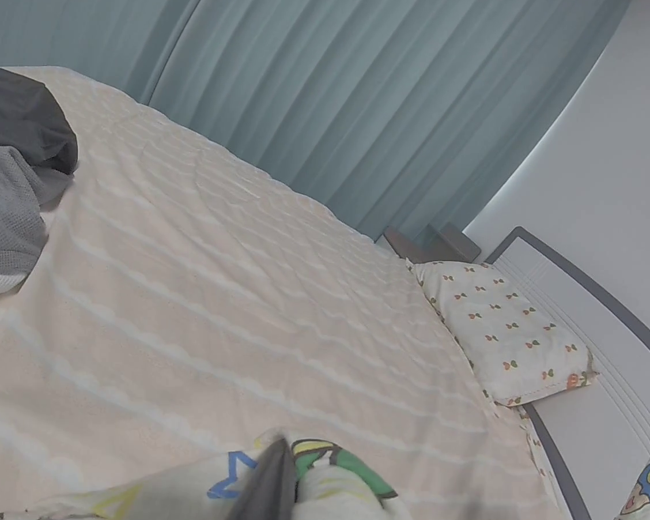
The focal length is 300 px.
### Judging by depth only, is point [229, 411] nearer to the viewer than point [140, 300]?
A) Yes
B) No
A)

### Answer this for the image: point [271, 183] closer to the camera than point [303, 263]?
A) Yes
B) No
B)

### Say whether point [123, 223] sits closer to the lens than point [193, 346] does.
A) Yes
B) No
B)

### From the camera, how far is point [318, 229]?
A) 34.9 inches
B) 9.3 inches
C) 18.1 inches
A)

